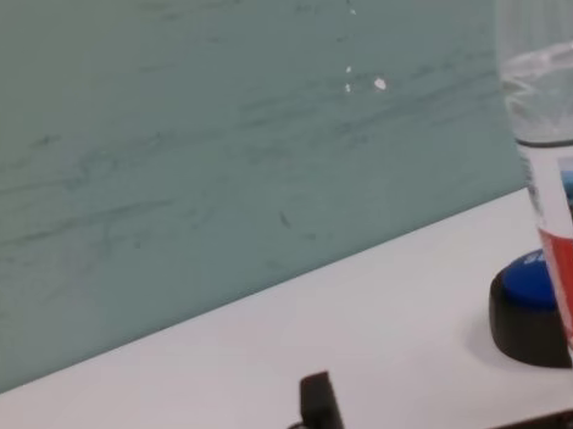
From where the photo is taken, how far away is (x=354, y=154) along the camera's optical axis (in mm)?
580

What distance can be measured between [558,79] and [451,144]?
35.5 cm

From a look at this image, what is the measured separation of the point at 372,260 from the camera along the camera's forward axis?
1.861ft

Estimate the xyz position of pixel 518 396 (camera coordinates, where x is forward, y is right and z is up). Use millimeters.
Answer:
(338, 108, -85)

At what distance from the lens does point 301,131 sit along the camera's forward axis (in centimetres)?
56.6

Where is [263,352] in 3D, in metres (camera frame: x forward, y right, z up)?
(0.472, -0.015, -0.089)

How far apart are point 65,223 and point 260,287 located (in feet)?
0.508

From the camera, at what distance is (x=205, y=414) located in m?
0.417

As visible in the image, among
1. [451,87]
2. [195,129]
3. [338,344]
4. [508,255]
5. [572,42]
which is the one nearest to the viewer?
[572,42]

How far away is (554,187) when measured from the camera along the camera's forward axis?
262 millimetres

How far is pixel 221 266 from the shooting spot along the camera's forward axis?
57.1 cm

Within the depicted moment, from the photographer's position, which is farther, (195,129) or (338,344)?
(195,129)

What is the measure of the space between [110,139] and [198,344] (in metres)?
0.160

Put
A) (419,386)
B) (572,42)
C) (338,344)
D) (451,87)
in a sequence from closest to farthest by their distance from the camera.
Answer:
(572,42)
(419,386)
(338,344)
(451,87)

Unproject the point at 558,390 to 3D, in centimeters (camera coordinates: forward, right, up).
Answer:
(33.4, 12.5, -8.1)

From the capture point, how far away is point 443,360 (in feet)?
1.285

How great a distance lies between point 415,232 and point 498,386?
0.256 m

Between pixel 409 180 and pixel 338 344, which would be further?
pixel 409 180

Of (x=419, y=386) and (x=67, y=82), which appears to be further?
(x=67, y=82)

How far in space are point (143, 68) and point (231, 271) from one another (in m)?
0.166

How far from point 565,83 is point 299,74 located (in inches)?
12.95

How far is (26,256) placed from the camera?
53.4 centimetres

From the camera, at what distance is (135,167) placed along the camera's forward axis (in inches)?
21.30
